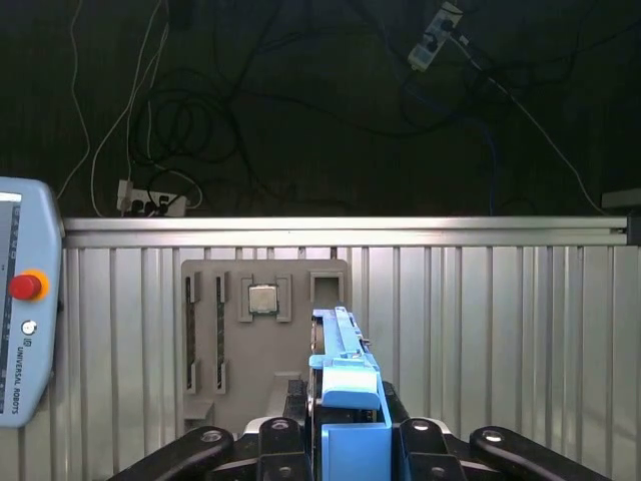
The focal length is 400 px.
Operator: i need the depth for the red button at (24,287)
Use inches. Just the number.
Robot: 17.5
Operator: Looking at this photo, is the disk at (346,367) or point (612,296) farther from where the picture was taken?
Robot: point (612,296)
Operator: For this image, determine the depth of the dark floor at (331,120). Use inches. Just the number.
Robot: 52.5
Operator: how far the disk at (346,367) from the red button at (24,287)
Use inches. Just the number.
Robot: 18.2
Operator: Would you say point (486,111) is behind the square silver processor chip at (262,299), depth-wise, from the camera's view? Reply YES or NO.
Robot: YES.
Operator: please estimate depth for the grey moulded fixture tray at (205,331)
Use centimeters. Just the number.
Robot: 49.3
